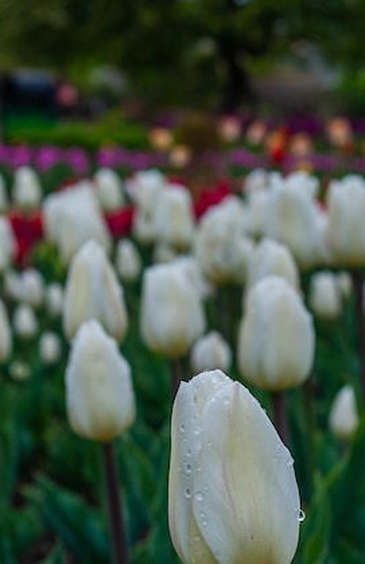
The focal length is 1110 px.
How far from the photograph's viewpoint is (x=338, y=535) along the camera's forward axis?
2073mm

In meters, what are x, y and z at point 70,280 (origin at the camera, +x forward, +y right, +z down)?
(1.90, -0.19, 0.00)

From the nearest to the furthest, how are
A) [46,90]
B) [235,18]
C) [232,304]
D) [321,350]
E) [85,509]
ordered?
[85,509] → [232,304] → [321,350] → [235,18] → [46,90]

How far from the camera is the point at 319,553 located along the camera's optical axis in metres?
1.71

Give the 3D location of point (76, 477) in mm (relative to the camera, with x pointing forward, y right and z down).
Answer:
(3171, -304, 557)

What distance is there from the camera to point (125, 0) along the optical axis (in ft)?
69.6

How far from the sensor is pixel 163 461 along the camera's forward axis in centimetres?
188

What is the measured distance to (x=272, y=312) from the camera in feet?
5.37

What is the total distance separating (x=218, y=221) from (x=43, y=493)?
73cm

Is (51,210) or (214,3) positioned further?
(214,3)

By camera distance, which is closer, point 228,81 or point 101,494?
point 101,494

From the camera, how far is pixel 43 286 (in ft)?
14.8

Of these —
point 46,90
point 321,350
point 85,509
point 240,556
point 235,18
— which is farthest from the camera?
point 46,90

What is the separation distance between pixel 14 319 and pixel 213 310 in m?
0.89

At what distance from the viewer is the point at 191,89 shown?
2462 centimetres

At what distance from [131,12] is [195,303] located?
20103 mm

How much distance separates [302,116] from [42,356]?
49.5 ft

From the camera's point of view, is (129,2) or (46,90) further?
(46,90)

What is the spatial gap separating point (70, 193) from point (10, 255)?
484 millimetres

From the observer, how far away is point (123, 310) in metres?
1.96

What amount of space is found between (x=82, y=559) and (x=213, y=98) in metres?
22.7

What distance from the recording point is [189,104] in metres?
24.7

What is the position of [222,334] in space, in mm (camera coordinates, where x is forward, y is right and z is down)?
(3006, 109, 142)
